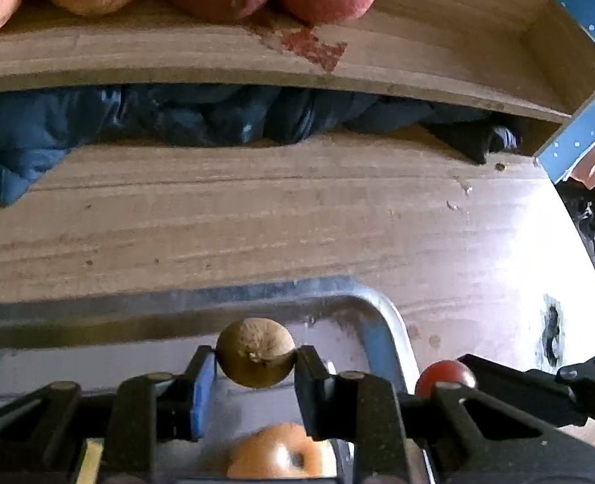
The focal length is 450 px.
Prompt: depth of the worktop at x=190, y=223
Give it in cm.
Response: 25.2 cm

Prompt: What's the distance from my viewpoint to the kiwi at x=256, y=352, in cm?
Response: 14.2 cm

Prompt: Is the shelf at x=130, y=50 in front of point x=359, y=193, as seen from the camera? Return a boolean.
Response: true

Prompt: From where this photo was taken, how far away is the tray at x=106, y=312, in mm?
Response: 196 mm

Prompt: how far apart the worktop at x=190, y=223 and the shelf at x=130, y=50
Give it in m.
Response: 0.106 m

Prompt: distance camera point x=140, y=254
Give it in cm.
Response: 23.2 cm

